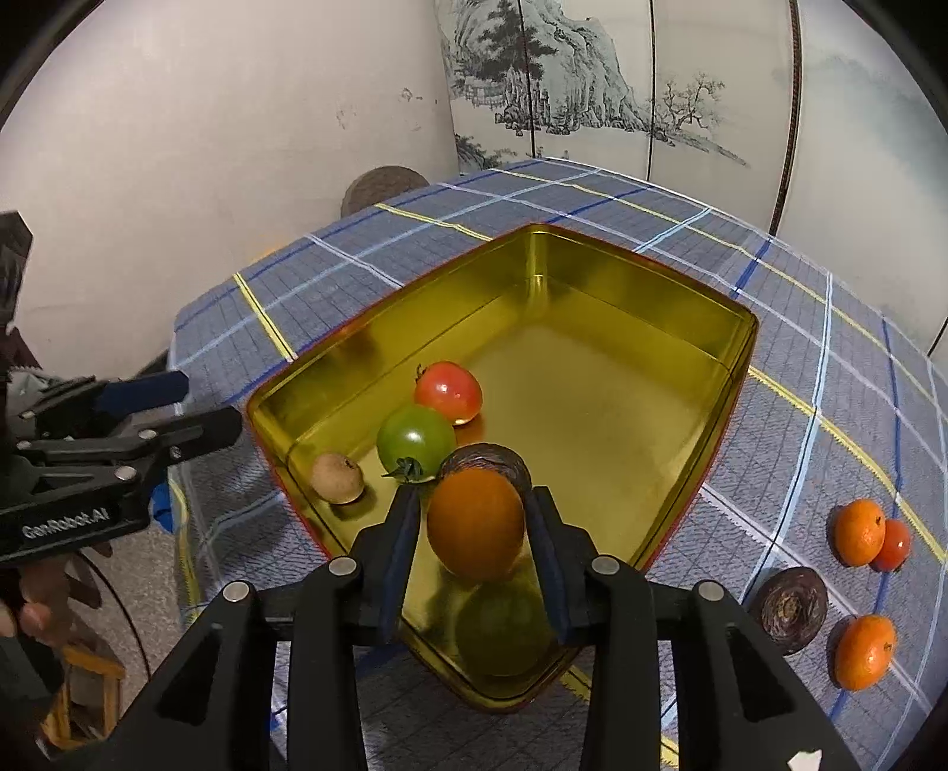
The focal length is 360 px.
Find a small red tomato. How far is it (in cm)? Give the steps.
Pixel: (445, 386)
Edge pixels: (419, 373), (480, 408)
Size in the image = sqrt((480 - 419)^2 + (408 - 373)^2) = 70 px
Physical size ≈ 3.5 cm
Depth = focal length * physical size / size in the image = 360 * 3.5 / 70 = 18.0 cm
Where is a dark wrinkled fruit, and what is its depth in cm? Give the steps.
Pixel: (498, 459)
Edge pixels: (446, 458), (529, 475)
Size in the image = sqrt((529 - 446)^2 + (475 - 458)^2) = 85 px
Physical size ≈ 3.5 cm
Depth = focal length * physical size / size in the image = 360 * 3.5 / 85 = 14.8 cm
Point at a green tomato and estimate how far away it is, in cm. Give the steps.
Pixel: (416, 437)
Edge pixels: (390, 475), (436, 410)
Size in the image = sqrt((436 - 390)^2 + (475 - 410)^2) = 80 px
Physical size ≈ 3.5 cm
Depth = focal length * physical size / size in the image = 360 * 3.5 / 80 = 15.8 cm
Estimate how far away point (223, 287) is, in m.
0.36
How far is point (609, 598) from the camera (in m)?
0.07
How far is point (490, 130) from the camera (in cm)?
122.9
